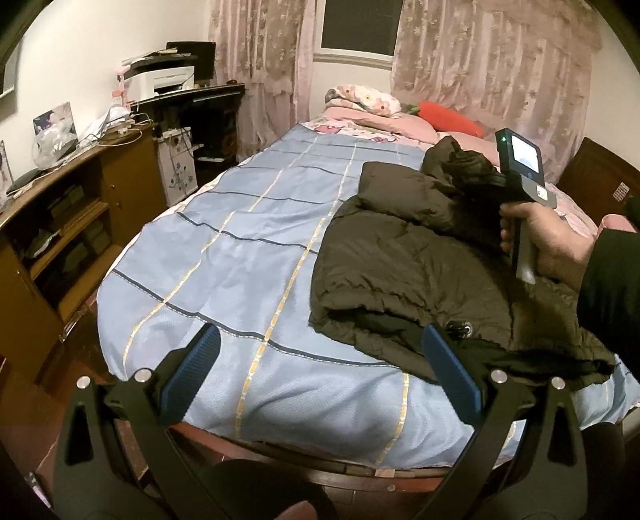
Of pixel x=179, y=71 and pixel x=236, y=124, the one nearer the lens is pixel x=179, y=71.
Of pixel x=302, y=100 and pixel x=173, y=178, the one nearer the lens is pixel x=173, y=178.
Of pixel x=291, y=331 and pixel x=357, y=91, the one nearer the lens is pixel x=291, y=331.
